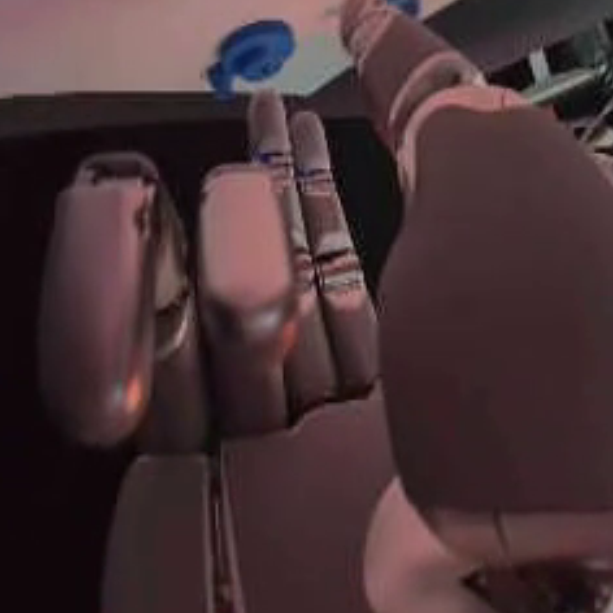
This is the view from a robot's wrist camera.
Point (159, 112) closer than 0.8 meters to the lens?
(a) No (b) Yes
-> (b)
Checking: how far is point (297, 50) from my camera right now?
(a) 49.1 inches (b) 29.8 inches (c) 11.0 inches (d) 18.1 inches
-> (c)
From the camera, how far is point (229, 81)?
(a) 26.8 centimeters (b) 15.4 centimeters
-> (a)
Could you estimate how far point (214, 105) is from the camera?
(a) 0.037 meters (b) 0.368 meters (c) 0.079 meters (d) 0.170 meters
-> (b)
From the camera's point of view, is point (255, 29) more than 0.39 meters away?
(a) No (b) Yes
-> (a)
